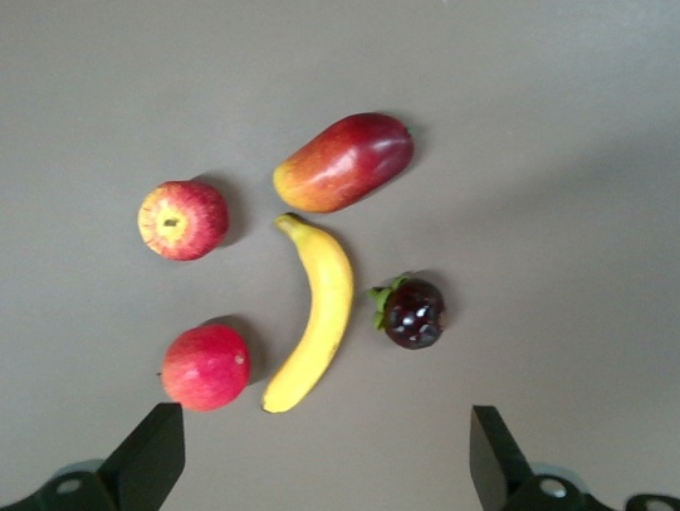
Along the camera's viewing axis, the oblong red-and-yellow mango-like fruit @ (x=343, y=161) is 38.7 centimetres out.
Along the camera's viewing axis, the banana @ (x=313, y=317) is 44.2 centimetres out.
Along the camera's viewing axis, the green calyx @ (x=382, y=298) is 43.2 centimetres out.
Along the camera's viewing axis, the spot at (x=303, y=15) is 41.8 centimetres out.
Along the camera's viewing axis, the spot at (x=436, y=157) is 42.9 centimetres out.
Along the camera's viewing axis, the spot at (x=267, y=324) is 48.5 centimetres out.
